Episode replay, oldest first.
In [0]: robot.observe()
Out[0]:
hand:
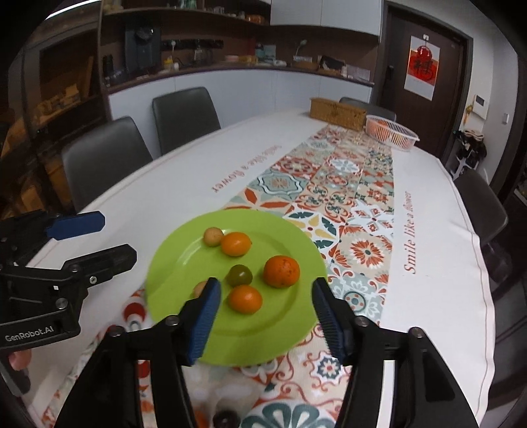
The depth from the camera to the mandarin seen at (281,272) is two hundred thirteen millimetres.
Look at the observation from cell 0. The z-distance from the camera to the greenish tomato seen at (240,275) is two hundred nineteen millimetres.
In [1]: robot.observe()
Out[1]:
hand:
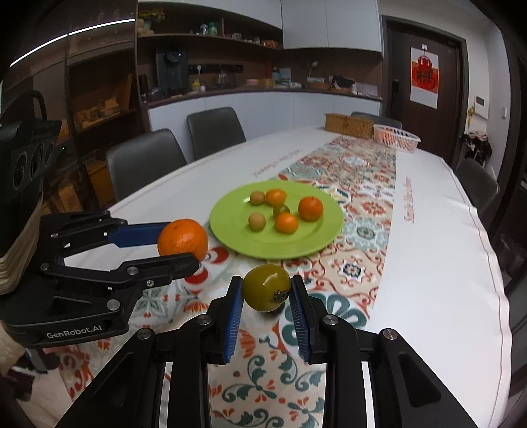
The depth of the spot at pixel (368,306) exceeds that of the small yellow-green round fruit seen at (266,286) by one hundred one millimetres.
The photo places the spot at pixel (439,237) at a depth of two hundred eighty-eight millimetres.
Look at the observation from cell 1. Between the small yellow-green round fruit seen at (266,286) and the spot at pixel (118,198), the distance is nine hundred thirteen millimetres.
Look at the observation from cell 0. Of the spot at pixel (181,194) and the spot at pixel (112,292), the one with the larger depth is the spot at pixel (181,194).
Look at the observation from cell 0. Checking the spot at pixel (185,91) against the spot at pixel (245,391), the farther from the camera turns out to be the spot at pixel (185,91).
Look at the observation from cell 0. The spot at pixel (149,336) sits sixty-seven millimetres from the camera.
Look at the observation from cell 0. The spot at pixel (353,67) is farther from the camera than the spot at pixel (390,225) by one thousand ten millimetres.
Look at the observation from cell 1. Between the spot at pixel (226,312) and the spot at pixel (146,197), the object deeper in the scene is the spot at pixel (146,197).
